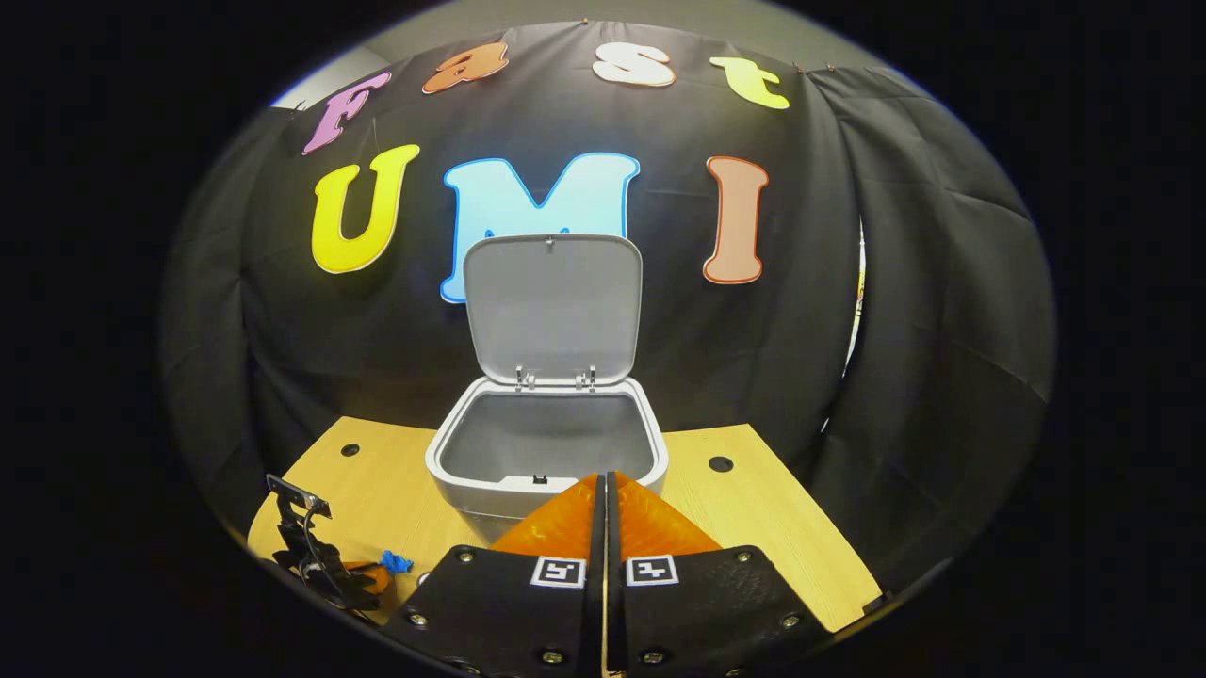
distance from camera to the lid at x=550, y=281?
about 0.256 metres
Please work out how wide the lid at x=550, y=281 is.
about 0.159 metres
